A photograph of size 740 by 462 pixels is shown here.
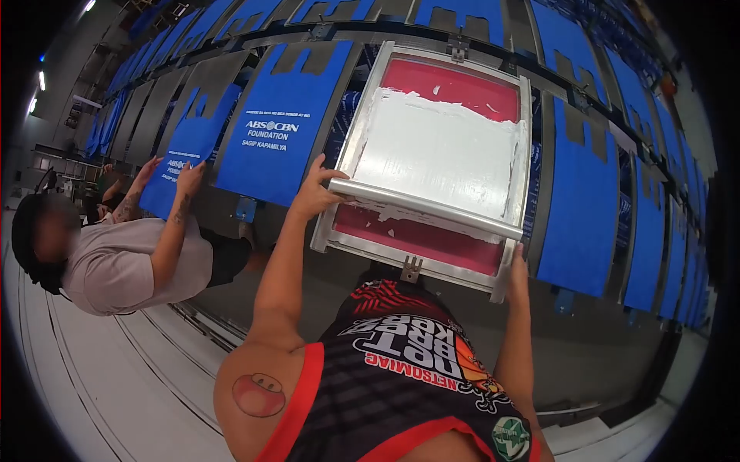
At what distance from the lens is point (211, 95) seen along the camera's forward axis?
2.323ft

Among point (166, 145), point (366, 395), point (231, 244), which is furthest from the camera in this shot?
point (231, 244)

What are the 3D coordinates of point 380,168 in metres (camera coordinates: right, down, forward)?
(0.042, -0.157, 0.574)

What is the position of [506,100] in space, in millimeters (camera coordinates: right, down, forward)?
(421, -388, 525)

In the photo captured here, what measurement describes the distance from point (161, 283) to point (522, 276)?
90.3 centimetres

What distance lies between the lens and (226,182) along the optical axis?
2.203 feet

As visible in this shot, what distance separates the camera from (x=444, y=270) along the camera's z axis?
0.504 m

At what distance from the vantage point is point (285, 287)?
1.256 ft

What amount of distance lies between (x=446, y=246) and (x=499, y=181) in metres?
0.220

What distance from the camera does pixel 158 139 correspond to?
2.599 ft

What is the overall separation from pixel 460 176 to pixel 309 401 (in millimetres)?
553

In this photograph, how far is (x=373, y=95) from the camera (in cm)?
56.0

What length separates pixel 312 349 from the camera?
8.22 inches

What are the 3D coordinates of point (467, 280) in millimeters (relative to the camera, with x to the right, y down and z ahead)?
(236, 112, 494)

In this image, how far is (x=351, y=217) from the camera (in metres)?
0.571

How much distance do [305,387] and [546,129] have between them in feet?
2.690

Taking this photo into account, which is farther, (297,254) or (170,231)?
(170,231)

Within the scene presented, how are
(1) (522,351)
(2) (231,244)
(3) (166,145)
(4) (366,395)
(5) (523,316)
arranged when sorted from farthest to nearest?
(2) (231,244)
(3) (166,145)
(5) (523,316)
(1) (522,351)
(4) (366,395)

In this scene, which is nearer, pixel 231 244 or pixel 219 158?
pixel 219 158

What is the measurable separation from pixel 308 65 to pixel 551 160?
820 mm

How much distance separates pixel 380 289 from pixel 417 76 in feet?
2.006

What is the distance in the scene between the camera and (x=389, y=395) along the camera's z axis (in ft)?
0.559

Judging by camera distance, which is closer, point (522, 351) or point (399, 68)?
point (522, 351)
